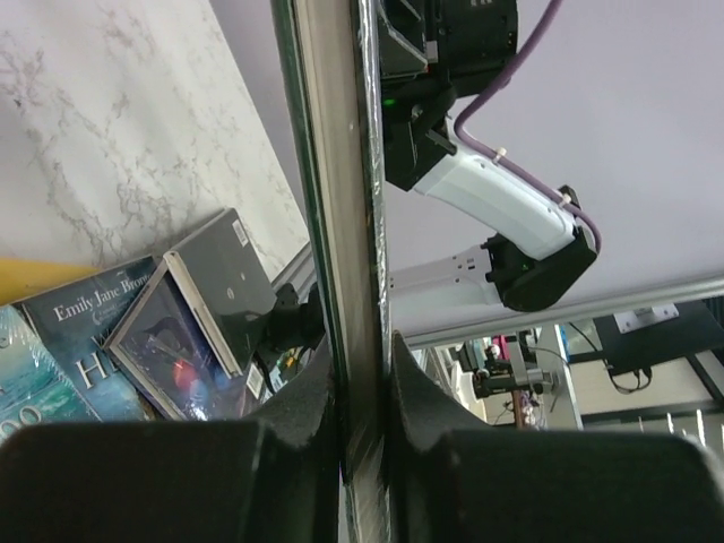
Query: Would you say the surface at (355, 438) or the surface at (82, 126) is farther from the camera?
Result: the surface at (82, 126)
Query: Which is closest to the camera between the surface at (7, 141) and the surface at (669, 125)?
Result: the surface at (7, 141)
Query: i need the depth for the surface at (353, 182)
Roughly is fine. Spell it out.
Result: nine centimetres
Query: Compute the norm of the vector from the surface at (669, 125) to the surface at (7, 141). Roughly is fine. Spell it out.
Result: eighty-seven centimetres
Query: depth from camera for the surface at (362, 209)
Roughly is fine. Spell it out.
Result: nine centimetres
